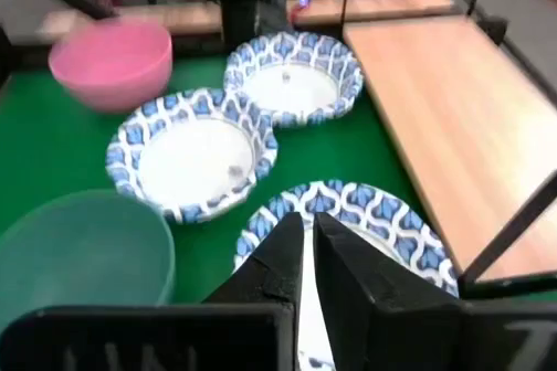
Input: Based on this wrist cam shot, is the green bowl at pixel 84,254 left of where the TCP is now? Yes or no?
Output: yes
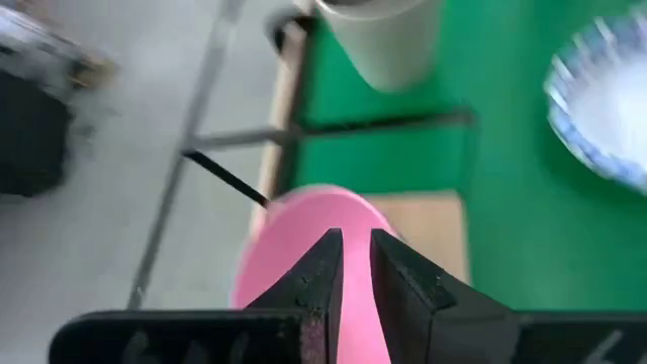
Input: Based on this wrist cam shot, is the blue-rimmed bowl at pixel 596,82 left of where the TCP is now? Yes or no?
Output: no
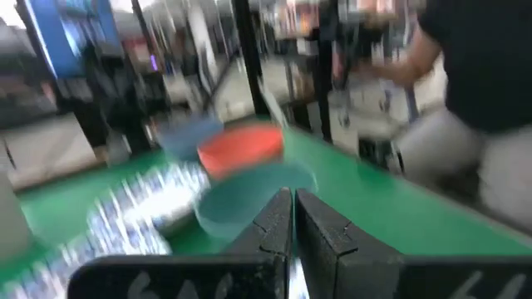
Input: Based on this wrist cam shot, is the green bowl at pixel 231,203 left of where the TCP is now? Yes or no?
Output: yes
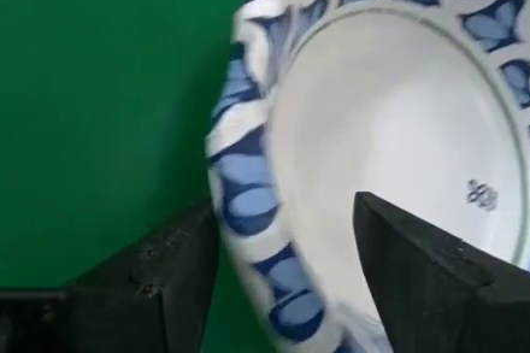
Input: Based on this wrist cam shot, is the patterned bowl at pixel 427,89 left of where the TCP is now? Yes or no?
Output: no
